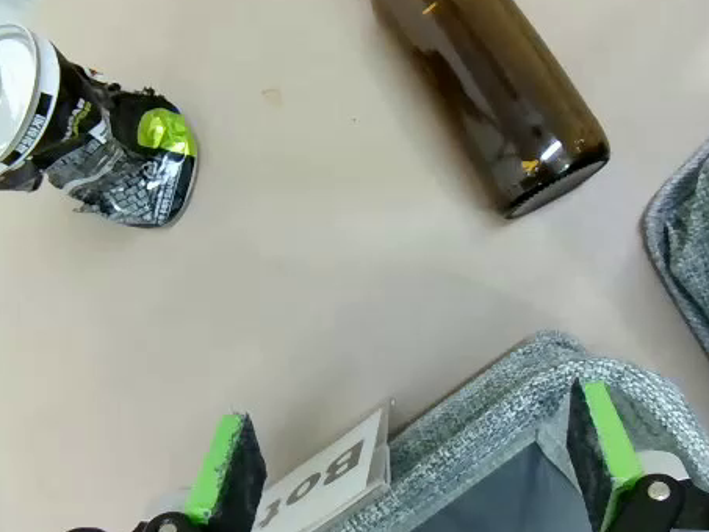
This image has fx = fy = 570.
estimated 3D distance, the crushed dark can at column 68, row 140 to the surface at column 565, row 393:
184 millimetres
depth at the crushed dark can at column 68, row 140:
176 millimetres
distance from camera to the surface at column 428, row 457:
169 millimetres
